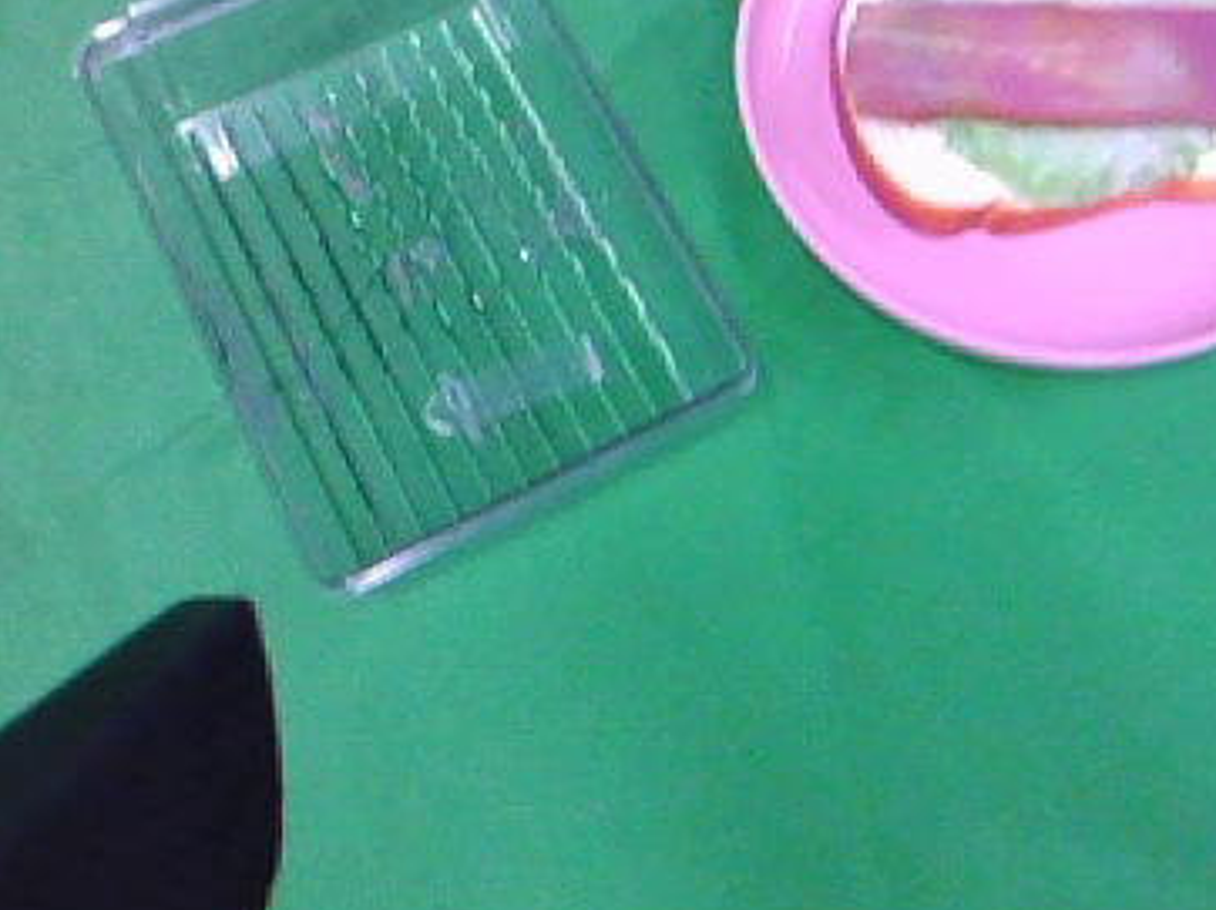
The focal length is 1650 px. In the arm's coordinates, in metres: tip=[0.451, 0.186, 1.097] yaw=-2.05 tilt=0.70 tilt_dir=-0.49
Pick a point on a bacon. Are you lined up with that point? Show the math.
Bacon: pixel (918, 58)
Spot straight below the gripper: (748, 815)
Offset right in the picture ≈ 0.049 m
Offset up in the picture ≈ 0.226 m
Picture right, in the arm's axes = (cos(yaw), sin(yaw)) = (cos(-2.05), sin(-2.05)) = (-0.461, -0.887)
Picture up, in the arm's axes = (-sin(yaw), cos(yaw)) = (0.887, -0.461)
Move = offset right × picture right + offset up × picture up = 0.049 × (-0.461, -0.887) + 0.226 × (0.887, -0.461) = (0.178, -0.148) m
Target = tip + move = (0.451, 0.186) + (0.178, -0.148) = (0.629, 0.038) m
Distance to move = √(0.178² + (-0.148)²) = 0.231 m
Lined up (within 0.02 m)? 0.231 ≥ 0.02, so no
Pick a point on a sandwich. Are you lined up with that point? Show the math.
Sandwich: pixel (1046, 72)
Spot straight below the gripper: (748, 815)
Offset right in the picture ≈ 0.089 m
Offset up in the picture ≈ 0.221 m
Picture right, in the arm's axes = (cos(yaw), sin(yaw)) = (cos(-2.05), sin(-2.05)) = (-0.461, -0.887)
Picture up, in the arm's axes = (-sin(yaw), cos(yaw)) = (0.887, -0.461)
Move = offset right × picture right + offset up × picture up = 0.089 × (-0.461, -0.887) + 0.221 × (0.887, -0.461) = (0.155, -0.181) m
Target = tip + move = (0.451, 0.186) + (0.155, -0.181) = (0.606, 0.005) m
Distance to move = √(0.155² + (-0.181)²) = 0.238 m
Lined up (within 0.02 m)? 0.238 ≥ 0.02, so no
